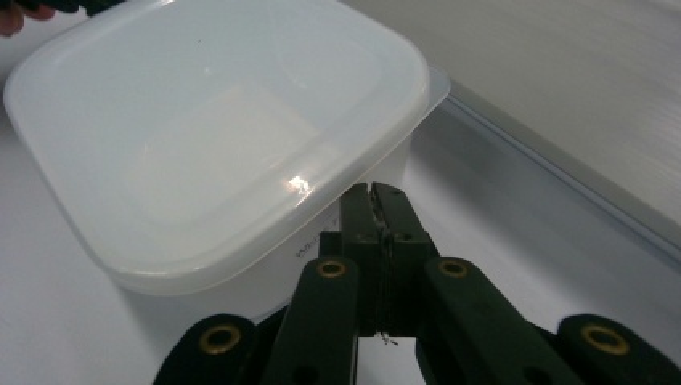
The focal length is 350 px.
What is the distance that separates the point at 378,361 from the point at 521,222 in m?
0.083

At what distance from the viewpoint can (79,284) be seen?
0.471ft

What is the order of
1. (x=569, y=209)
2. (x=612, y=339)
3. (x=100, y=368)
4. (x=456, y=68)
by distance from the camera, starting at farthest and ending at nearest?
1. (x=456, y=68)
2. (x=569, y=209)
3. (x=100, y=368)
4. (x=612, y=339)

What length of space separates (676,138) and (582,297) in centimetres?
8.3

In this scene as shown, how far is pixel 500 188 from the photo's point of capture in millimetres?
158

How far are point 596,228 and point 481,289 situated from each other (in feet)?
0.375

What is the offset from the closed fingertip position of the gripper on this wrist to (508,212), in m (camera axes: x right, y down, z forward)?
(0.064, 0.002, 0.039)

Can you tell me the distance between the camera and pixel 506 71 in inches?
6.67

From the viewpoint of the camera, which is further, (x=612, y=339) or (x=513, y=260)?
(x=513, y=260)

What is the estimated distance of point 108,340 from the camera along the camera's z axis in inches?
5.17

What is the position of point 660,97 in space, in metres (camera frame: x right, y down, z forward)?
(0.140, -0.042, 0.151)

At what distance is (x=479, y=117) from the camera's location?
0.175 m

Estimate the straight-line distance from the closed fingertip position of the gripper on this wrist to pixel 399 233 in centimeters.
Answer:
3.3

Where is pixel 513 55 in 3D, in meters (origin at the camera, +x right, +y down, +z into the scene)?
(0.083, -0.065, 0.166)

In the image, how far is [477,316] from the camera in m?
0.058

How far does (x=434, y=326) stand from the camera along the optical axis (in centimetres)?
6.9

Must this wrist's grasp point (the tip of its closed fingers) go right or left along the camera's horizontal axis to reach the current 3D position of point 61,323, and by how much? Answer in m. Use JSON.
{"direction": "left", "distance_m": 0.118}

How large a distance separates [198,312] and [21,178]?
13.1 centimetres

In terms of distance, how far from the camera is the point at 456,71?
0.174 meters

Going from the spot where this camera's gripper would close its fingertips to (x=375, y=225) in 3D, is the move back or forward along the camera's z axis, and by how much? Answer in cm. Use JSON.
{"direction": "back", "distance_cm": 2.7}

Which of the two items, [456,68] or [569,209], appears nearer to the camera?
[569,209]

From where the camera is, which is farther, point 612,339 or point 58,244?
point 58,244

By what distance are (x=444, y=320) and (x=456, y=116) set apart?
14.1 centimetres

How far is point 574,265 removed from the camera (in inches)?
5.42

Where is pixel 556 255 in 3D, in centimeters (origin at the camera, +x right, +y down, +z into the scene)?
(8.8, 2.6, 14.0)

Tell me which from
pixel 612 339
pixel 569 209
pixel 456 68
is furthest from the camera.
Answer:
pixel 456 68

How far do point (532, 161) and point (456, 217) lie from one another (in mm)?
49
